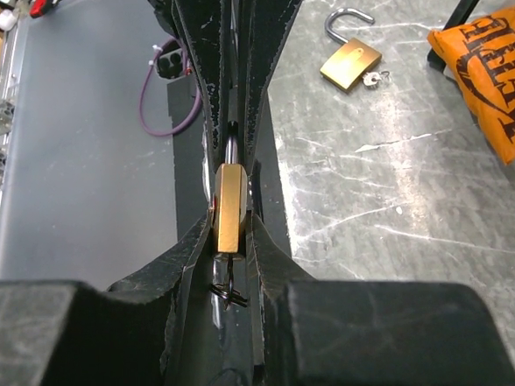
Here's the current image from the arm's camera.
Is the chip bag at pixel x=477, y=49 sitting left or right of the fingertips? Right
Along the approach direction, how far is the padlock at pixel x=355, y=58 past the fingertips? 337 mm
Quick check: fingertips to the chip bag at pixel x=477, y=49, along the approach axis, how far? 254 mm
